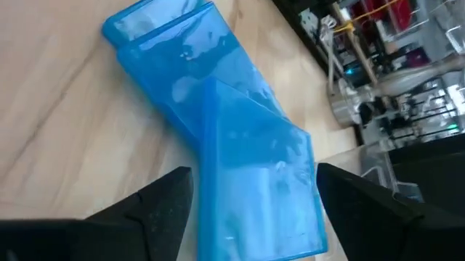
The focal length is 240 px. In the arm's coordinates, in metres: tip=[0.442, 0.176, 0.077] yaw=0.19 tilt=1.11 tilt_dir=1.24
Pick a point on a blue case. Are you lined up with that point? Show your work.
Blue case: at (262, 223)
Where the gripper would land if it went straight down: (165, 200)
Offset right in the image: about 0.064 m
Offset up in the image: about -0.010 m
Image right, in the arm's axes = (cos(yaw), sin(yaw)) = (cos(0.19), sin(0.19)) = (0.982, 0.189)
Image up, in the arm's axes = (-sin(yaw), cos(yaw)) = (-0.189, 0.982)
Move = offset right * image right + offset up * image up = 0.064 * (0.982, 0.189) + (-0.010) * (-0.189, 0.982) = (0.065, 0.002) m
Target = tip + move = (0.442, 0.176) + (0.065, 0.002) = (0.507, 0.178) m
Distance to move = sqrt(0.065^2 + 0.002^2) = 0.065 m
Lined up (within 0.02 m)? 0.065 >= 0.02, so no
